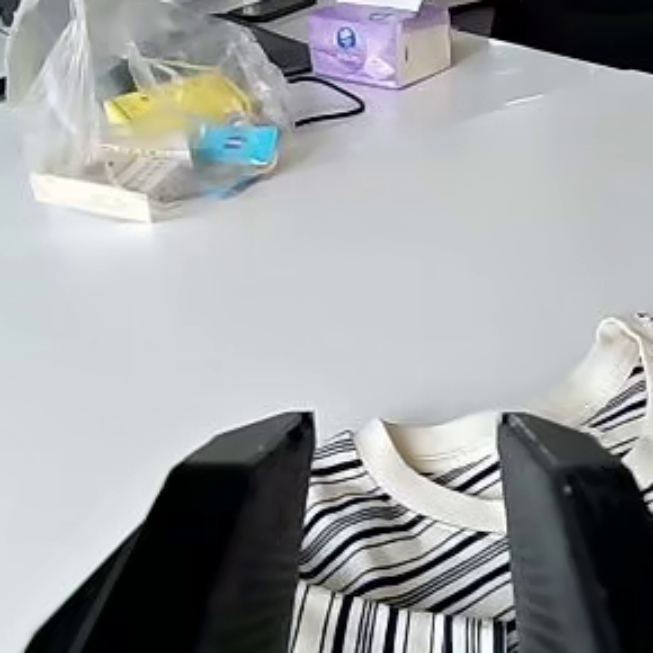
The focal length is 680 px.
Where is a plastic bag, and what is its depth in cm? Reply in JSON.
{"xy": [138, 93], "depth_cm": 47.4}
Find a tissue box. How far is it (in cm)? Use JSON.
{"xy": [363, 43], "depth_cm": 68.9}
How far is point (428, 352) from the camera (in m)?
0.350
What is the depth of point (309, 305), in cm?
38.9
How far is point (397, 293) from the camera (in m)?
0.394
